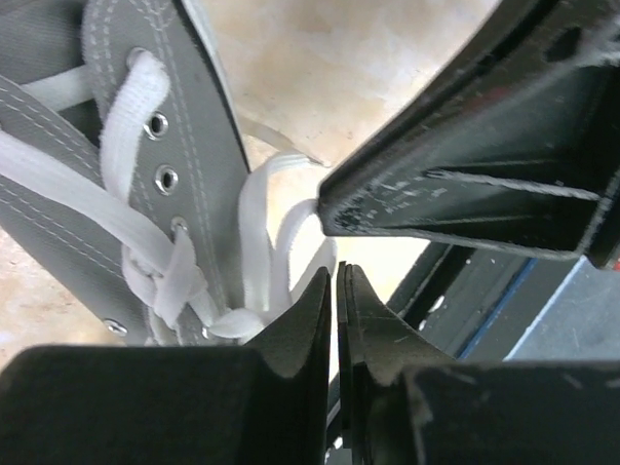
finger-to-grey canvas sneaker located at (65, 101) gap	9.5 cm.
